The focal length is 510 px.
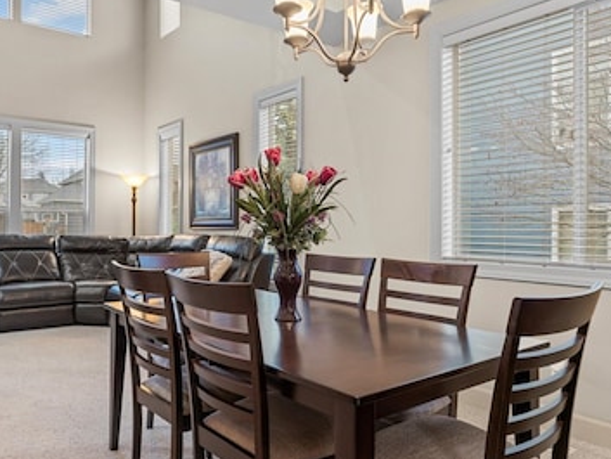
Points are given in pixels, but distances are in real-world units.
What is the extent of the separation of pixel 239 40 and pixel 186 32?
1290 millimetres

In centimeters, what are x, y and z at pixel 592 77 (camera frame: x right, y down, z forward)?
(148, -80, 293)

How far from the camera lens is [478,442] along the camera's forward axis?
1.56m

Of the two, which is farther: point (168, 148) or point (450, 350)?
point (168, 148)

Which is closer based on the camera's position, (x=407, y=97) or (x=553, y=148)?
(x=553, y=148)

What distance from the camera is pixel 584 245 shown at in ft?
9.67

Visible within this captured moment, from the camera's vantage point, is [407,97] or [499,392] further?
[407,97]

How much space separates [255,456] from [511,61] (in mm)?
2793

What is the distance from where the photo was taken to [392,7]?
359cm

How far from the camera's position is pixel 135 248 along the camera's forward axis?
6.01m

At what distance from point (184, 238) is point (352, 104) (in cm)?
249

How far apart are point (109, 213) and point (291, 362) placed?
607 centimetres

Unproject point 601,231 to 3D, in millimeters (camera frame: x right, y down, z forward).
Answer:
(1503, 11, 2891)

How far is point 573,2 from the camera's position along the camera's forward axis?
2.97 metres

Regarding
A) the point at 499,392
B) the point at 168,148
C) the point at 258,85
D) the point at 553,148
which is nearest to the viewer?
the point at 499,392

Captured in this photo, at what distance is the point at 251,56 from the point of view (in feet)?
16.9

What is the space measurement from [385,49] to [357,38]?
173 centimetres

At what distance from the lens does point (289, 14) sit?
205cm

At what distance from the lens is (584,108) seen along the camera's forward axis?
295 centimetres

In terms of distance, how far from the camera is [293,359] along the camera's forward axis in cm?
147

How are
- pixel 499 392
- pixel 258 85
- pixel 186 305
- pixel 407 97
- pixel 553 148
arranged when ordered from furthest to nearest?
pixel 258 85 > pixel 407 97 > pixel 553 148 > pixel 186 305 > pixel 499 392

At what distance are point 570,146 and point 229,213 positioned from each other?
11.0ft

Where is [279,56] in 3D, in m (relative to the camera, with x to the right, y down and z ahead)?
(-0.27, -1.63, 4.83)
